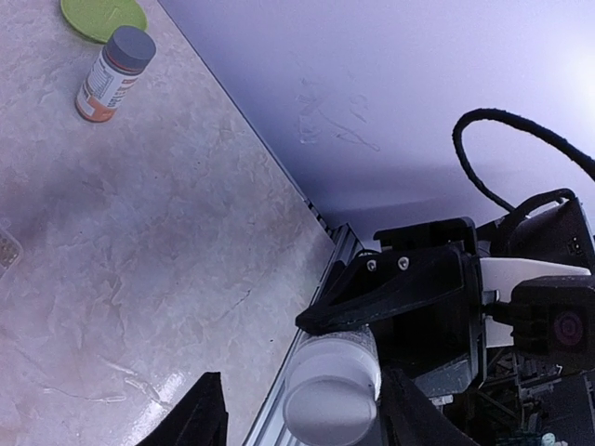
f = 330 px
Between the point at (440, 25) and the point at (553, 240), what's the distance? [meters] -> About 0.442m.
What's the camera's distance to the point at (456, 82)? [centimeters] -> About 48.3cm.
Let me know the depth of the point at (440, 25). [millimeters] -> About 442mm.
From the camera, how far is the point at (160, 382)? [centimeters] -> About 27.3cm.
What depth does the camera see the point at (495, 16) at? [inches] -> About 15.7in.
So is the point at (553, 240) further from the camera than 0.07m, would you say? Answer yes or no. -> Yes.
